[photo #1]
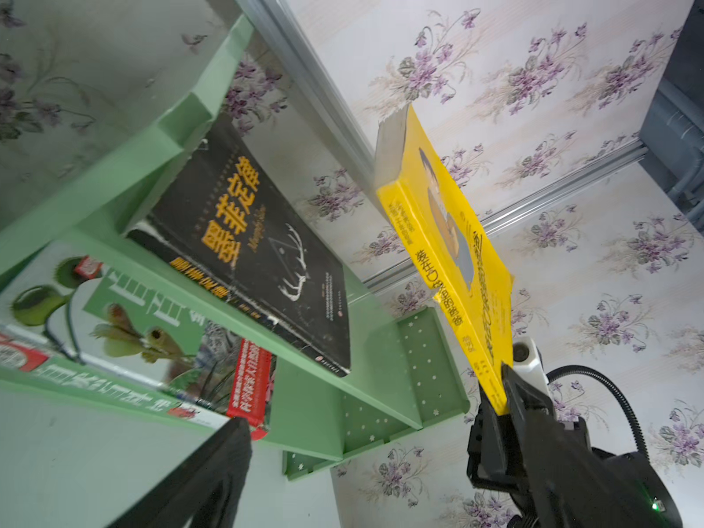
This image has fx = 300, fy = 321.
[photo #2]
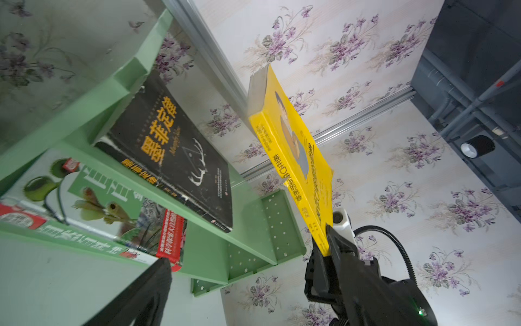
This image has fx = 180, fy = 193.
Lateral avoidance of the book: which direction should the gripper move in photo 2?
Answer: right
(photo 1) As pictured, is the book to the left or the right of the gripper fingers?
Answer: left
